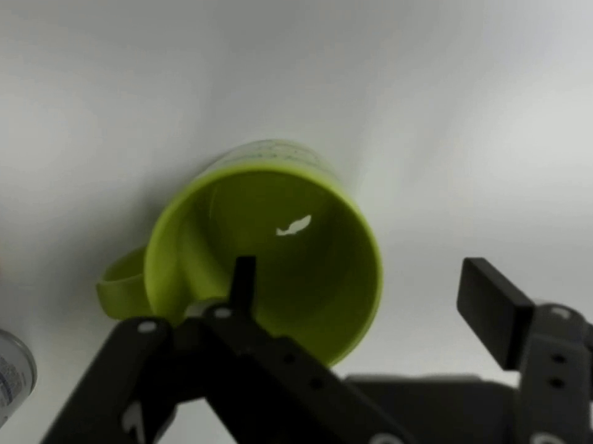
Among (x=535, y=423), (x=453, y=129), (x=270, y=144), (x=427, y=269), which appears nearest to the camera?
(x=535, y=423)

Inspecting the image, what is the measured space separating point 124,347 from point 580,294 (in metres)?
0.260

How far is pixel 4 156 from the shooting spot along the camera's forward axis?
242 millimetres

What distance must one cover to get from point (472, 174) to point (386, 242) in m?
0.058

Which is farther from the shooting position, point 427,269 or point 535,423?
point 427,269

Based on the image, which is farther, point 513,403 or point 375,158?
point 375,158

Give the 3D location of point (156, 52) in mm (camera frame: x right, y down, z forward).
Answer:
(-71, -86, 228)

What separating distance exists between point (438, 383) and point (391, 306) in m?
0.174

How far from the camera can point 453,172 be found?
0.245 meters

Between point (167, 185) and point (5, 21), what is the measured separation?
113 millimetres

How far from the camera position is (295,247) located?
24.7cm

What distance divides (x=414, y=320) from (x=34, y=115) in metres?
0.241

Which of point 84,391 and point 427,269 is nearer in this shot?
point 84,391

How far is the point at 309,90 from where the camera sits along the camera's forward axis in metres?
0.233

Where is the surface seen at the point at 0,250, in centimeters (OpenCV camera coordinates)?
(-17.2, 1.7, 25.7)

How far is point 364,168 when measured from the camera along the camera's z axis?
244mm

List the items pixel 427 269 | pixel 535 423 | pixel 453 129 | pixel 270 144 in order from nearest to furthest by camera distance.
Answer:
pixel 535 423 → pixel 270 144 → pixel 453 129 → pixel 427 269

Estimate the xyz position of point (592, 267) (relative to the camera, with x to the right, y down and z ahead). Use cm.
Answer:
(16.6, 2.6, 26.1)

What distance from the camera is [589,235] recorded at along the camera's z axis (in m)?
0.255

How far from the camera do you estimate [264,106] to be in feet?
0.772

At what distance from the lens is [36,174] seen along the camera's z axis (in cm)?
24.5

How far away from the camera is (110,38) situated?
0.741ft
